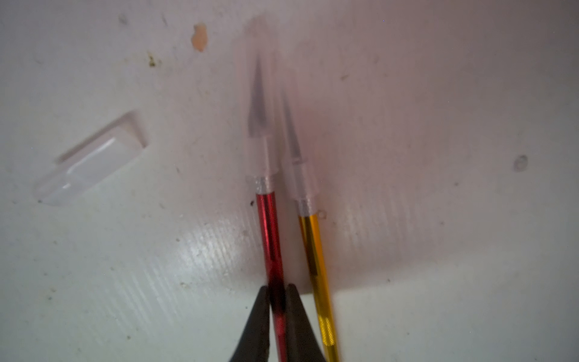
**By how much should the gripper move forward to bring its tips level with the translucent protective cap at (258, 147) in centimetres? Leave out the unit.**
1.4

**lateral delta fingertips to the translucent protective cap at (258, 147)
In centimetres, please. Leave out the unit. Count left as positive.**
0.9

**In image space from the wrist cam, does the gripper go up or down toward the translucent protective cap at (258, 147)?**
up

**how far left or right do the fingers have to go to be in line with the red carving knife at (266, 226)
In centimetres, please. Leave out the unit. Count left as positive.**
0.6

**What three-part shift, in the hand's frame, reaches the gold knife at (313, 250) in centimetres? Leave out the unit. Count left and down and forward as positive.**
(-1.3, -2.5, 0.1)

